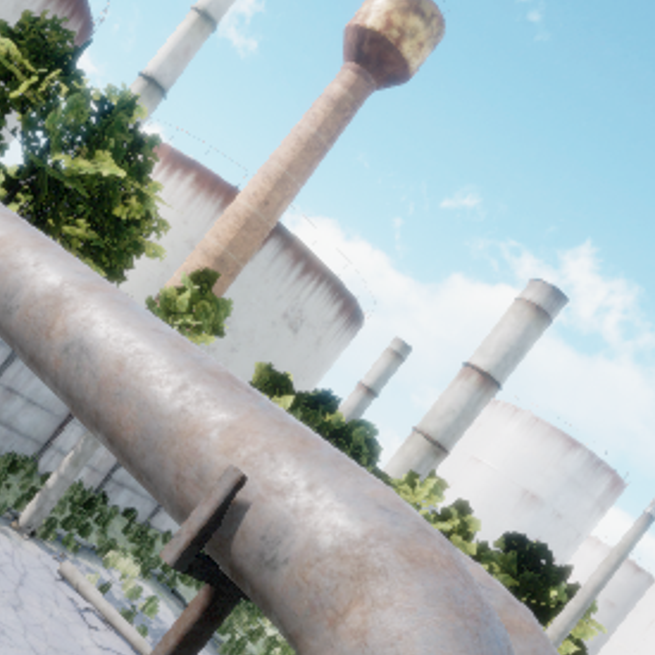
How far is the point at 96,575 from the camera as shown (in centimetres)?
1588

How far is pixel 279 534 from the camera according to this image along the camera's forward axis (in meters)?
2.30

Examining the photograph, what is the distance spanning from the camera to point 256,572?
233 cm

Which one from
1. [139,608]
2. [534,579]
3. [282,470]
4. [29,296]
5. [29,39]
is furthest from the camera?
[534,579]

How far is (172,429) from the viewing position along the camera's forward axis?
8.77 ft

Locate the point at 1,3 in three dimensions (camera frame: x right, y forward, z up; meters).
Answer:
(-32.70, 73.27, 32.16)

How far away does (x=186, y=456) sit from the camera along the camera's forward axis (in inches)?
102

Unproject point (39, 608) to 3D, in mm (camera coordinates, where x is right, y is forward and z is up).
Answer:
(-5389, 13180, -5272)

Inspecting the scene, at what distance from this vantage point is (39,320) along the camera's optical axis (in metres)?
3.32

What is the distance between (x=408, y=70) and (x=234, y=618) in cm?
5887

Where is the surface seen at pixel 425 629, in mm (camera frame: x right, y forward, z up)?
(240, 2035, -799)

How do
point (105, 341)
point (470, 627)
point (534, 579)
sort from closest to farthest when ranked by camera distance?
point (470, 627)
point (105, 341)
point (534, 579)

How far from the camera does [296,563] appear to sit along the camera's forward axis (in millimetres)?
2232

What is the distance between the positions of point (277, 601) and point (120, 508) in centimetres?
2356

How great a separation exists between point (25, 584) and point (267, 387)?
62.1 feet

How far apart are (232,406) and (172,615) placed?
1789 centimetres

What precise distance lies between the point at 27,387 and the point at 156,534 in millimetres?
7875

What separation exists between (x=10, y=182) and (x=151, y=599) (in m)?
12.4

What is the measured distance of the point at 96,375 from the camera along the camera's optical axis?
2.98 m

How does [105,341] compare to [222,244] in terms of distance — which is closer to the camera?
[105,341]

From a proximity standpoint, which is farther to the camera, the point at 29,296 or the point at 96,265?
the point at 96,265

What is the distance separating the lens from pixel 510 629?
2.99 metres

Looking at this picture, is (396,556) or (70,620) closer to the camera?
(396,556)
